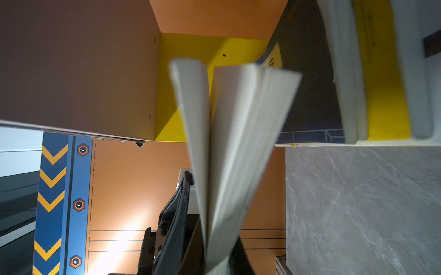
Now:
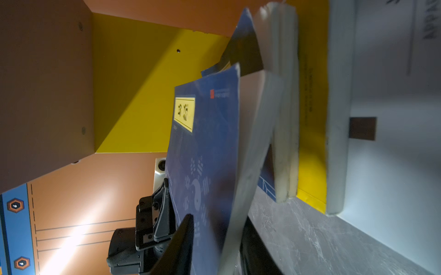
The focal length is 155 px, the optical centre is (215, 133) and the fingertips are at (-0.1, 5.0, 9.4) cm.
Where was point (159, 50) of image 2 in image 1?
[209, 56]
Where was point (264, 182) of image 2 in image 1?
[328, 133]
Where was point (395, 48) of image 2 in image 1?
out of view
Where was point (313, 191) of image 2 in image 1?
[390, 122]
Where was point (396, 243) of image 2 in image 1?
out of view
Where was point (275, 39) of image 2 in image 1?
out of view
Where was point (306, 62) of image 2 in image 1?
[362, 6]
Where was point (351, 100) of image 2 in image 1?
[420, 23]
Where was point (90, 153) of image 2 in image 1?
[151, 139]
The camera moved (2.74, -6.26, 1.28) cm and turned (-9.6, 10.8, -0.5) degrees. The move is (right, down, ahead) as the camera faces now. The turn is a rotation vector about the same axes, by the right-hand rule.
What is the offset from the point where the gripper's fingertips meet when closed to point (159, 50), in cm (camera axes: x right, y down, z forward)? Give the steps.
Match in image 1: (209, 56)
Lens distortion: small
Corrected for the turn = (209, 56) rotated by (9.6, -10.8, 0.5) degrees = (178, 17)
Disparity in y = 17 - 50 = -33 px
Pixels from centre = 17 - 133 = -116 px
Depth = (focal length × move down - pixels from centre × move ahead) / disparity = (155 × (-6.26) - (-116) × 1.28) / (-33) = (-970.3 - (-148.48)) / (-33) = -821.82 / (-33) = 24.9 cm
Right of the camera ≈ -8.9 cm
Down from the camera ≈ -12.4 cm
Offset = (right, down, depth) - fingertips = (-8.9, -12.4, 24.9) - (-0.1, 5.0, 9.4) = (-8.8, -17.4, 15.5) cm
Between the fingers? no
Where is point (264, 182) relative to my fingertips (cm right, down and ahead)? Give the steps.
Match in image 1: (328, 133)
Lens distortion: small
Corrected for the turn = (328, 133) rotated by (9.6, -10.8, 0.5) degrees = (289, 109)
Disparity in y = 109 - 182 = -73 px
Pixels from centre = 109 - 133 = -24 px
Depth = (focal length × move down - pixels from centre × move ahead) / disparity = (155 × (-6.26) - (-24) × 1.28) / (-73) = (-970.3 - (-30.72)) / (-73) = -939.58 / (-73) = 12.9 cm
Right of the camera ≈ 4.1 cm
Down from the camera ≈ 3.8 cm
Offset = (right, down, depth) - fingertips = (4.1, 3.8, 12.9) - (-0.1, 5.0, 9.4) = (4.2, -1.2, 3.5) cm
Between the fingers? no
